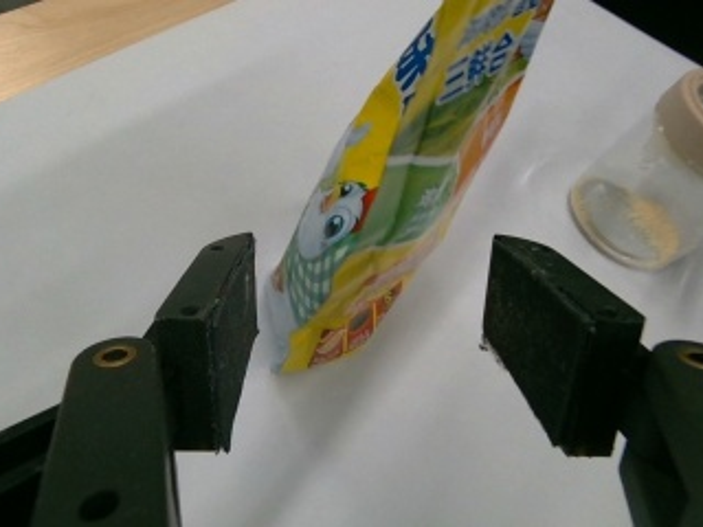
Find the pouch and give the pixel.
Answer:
(398, 185)

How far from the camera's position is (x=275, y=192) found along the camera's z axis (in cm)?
26.1

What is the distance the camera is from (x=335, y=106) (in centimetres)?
31.3

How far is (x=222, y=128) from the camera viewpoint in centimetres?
27.5

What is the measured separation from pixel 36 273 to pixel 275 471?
13.3cm

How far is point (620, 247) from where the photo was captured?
0.30 meters

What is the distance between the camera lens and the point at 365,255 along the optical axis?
6.25 inches

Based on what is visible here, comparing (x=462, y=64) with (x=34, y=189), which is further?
(x=34, y=189)

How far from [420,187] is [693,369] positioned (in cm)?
9.6

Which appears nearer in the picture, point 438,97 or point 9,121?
point 438,97

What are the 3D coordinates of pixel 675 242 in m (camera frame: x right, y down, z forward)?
(0.190, -0.012, 0.290)

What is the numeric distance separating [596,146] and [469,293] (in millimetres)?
197

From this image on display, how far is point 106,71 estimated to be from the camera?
0.27 m

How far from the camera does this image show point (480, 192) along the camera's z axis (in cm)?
31.0

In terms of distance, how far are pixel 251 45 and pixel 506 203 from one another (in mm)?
201

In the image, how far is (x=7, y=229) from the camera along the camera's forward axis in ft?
0.67

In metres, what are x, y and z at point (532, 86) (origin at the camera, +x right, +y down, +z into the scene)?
(0.146, -0.143, 0.392)
